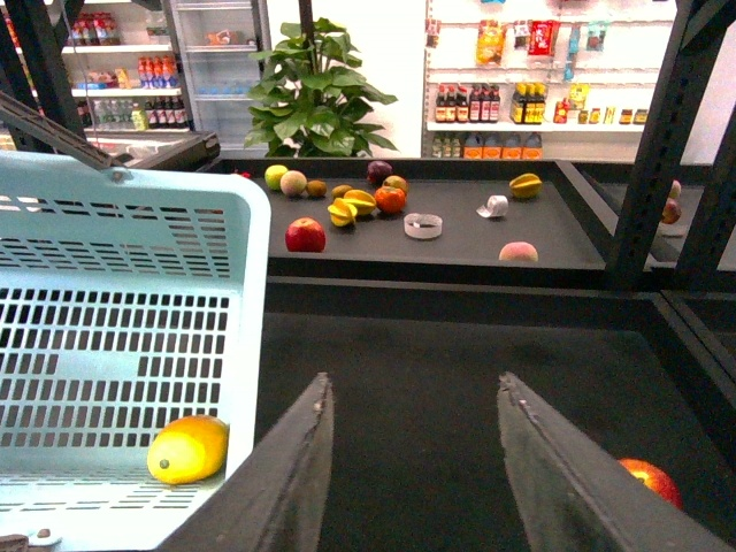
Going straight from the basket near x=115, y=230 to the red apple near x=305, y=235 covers 23.8 inches.
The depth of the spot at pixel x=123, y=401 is 19.8 inches.
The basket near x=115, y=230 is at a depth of 17.7 inches.
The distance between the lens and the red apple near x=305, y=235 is 41.0 inches.
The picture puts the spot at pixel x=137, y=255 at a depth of 19.5 inches.
